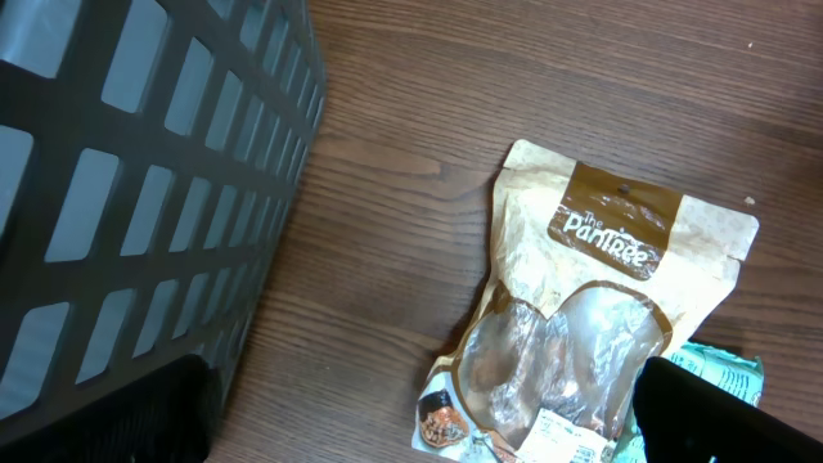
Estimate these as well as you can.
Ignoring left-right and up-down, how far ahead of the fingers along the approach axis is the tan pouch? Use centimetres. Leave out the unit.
17.1
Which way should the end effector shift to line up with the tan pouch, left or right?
right
